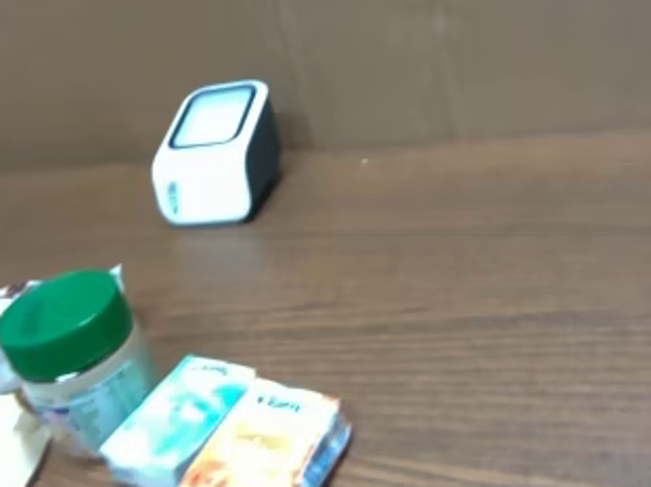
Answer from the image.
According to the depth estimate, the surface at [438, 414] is 34.2 cm from the camera.
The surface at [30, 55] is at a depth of 77.4 cm.
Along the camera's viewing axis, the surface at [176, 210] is 58.9 cm out.
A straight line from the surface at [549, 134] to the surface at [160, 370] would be 38.5 cm long.
